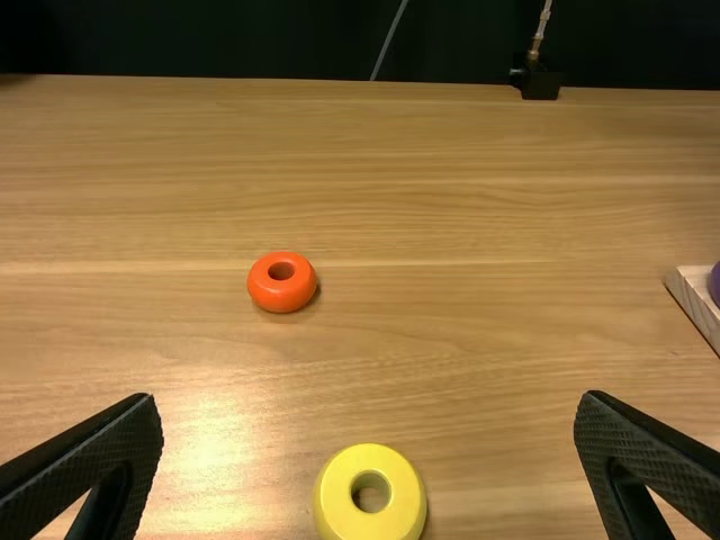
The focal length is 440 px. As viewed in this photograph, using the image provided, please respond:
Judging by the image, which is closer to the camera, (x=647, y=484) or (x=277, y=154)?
(x=647, y=484)

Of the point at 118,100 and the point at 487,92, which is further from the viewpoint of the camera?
the point at 487,92

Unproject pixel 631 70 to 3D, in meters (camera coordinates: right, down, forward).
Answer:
(0.416, -0.307, 0.677)

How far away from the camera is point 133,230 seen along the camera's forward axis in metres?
0.327

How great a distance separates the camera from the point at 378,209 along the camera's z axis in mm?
363

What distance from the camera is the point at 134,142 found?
42.5 centimetres

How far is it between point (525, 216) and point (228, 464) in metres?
0.290

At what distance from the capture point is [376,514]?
0.174 m

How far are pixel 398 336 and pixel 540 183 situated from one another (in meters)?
0.233

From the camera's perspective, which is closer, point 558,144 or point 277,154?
point 277,154

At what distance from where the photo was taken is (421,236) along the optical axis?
339 mm

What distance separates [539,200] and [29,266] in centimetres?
39.5

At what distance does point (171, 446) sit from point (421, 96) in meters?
0.478

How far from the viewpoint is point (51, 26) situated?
1.712 ft

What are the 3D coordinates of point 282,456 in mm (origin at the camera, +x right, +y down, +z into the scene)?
(-39, 90, 209)

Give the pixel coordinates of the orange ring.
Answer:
[281,298]

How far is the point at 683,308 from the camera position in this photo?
0.967 feet

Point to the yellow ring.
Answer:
(338, 494)

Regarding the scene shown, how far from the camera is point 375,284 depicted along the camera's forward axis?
299 millimetres
